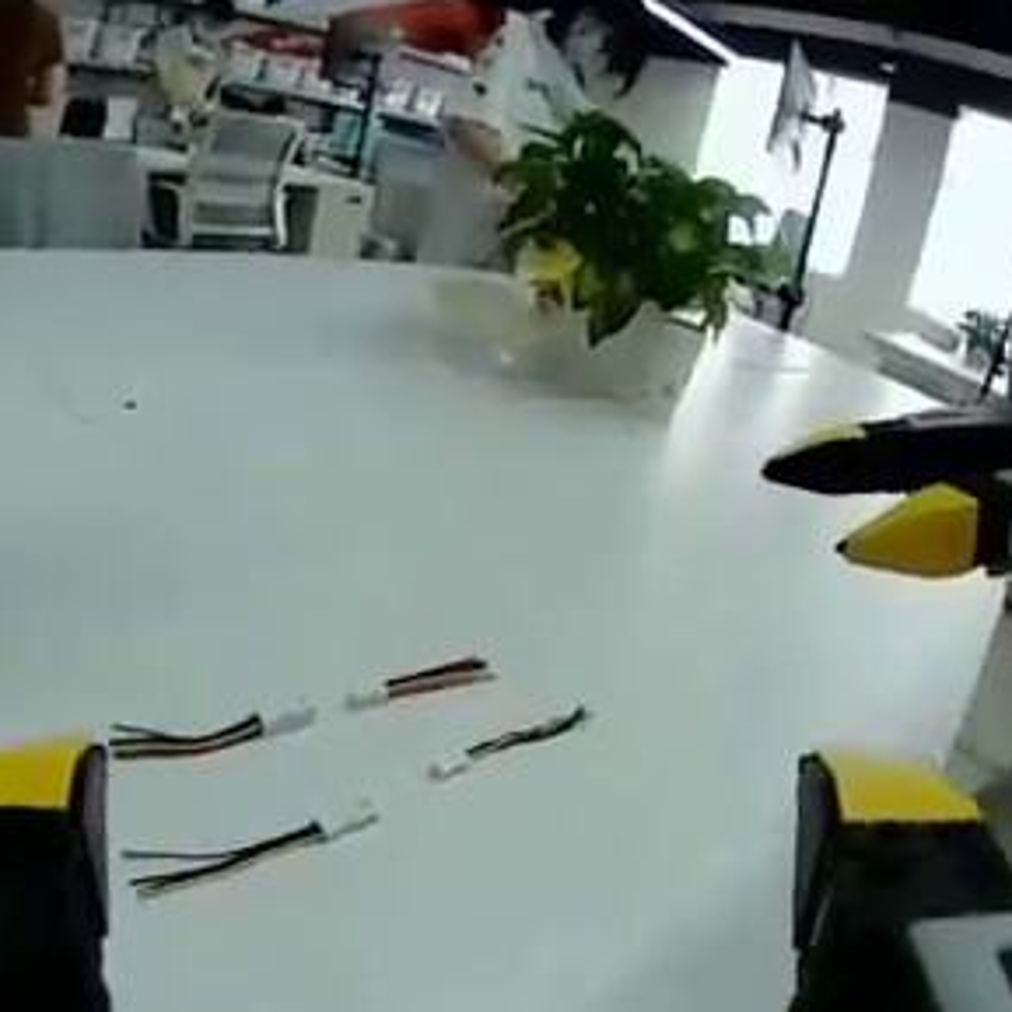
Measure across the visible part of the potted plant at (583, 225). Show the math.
Physical size ≈ 32.7 cm
Endpoints: (505, 166), (716, 328)
Size in pixels = sqrt((716 - 505)^2 + (328 - 166)^2) = 266 px
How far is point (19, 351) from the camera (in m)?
0.611
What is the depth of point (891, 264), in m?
4.688
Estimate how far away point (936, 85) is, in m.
4.314
